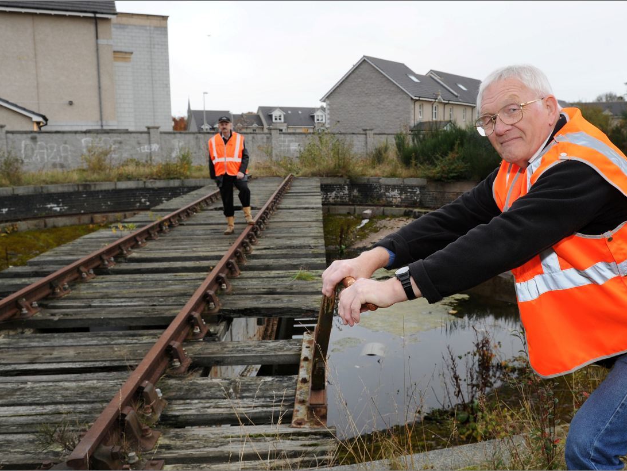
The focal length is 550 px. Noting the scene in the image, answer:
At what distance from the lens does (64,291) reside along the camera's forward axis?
575 cm

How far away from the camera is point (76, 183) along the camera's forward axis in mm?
14800

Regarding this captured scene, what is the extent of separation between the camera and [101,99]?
97.9 ft

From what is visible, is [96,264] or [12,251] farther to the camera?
[12,251]

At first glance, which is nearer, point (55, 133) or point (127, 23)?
point (55, 133)

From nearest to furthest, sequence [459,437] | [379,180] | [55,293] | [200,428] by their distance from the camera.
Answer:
[200,428]
[459,437]
[55,293]
[379,180]

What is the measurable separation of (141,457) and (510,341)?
537 cm

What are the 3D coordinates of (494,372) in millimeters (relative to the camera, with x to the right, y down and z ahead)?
(1945, 1473, 5889)

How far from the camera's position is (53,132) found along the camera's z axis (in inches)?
735

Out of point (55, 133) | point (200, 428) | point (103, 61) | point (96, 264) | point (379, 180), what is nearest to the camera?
point (200, 428)

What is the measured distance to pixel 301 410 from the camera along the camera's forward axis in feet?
10.7

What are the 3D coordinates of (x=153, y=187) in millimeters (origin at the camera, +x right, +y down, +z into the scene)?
(-4503, -1358, 15416)

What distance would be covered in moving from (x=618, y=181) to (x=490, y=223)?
0.38 meters

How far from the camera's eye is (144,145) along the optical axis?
19.8m

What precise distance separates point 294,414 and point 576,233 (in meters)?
2.06

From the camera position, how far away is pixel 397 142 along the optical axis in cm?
1676

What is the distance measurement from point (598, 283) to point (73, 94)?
31.9 meters

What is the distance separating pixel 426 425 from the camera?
4.83m

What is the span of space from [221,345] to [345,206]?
10638mm

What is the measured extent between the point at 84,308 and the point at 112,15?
2791 centimetres

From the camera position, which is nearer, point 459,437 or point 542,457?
point 542,457

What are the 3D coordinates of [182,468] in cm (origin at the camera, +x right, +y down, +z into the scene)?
(-66, 118, 278)

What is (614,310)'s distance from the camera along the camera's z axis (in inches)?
65.1
